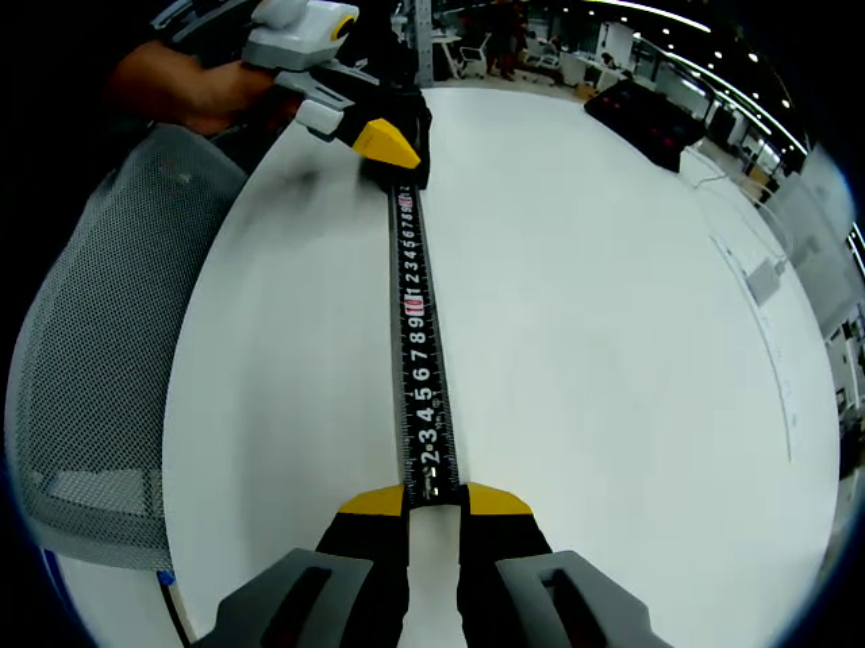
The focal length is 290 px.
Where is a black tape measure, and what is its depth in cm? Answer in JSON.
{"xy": [430, 475], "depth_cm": 10.7}
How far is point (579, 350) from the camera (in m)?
0.158
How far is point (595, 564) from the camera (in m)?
0.105
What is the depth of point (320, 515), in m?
0.121
